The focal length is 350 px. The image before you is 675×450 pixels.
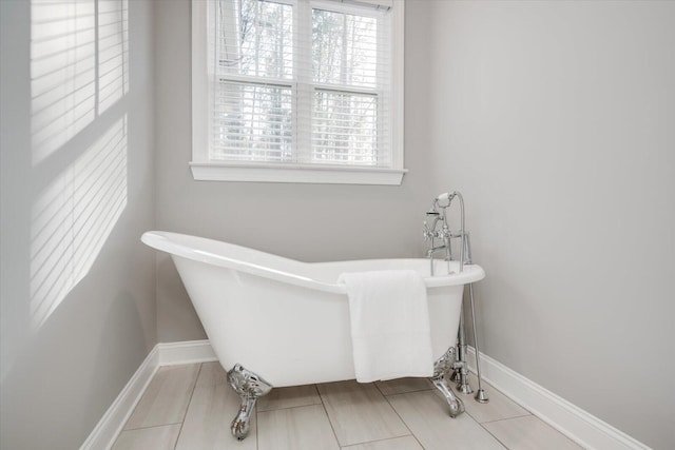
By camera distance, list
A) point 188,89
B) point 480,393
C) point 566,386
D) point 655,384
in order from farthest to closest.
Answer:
point 188,89 → point 480,393 → point 566,386 → point 655,384

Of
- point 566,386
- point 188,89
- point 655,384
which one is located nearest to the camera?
point 655,384

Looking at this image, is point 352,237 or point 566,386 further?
point 352,237

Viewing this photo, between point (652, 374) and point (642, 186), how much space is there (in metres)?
0.60

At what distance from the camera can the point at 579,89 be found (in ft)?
4.32

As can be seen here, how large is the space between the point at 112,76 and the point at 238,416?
146 centimetres

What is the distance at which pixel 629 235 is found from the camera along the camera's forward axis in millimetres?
1149

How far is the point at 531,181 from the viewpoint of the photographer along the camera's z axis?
1529mm

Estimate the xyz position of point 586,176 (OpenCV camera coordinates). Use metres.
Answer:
(0.93, -0.18, 1.29)

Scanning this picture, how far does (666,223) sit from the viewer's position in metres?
1.05

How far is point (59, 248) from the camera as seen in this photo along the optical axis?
99cm

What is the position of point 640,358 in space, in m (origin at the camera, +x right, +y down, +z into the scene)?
(0.98, 0.43, 1.12)

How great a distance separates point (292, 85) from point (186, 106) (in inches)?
25.7

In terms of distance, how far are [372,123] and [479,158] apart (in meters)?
0.79

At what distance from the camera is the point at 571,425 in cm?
133

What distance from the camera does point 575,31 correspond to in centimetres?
133

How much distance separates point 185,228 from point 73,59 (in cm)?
106

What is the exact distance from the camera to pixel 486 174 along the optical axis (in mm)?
1799

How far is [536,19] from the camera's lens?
4.93 ft

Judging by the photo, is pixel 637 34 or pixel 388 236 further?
pixel 388 236

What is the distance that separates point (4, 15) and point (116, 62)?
710mm

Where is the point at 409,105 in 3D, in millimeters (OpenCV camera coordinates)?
(488, -805, 2330)

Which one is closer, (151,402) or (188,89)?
(151,402)
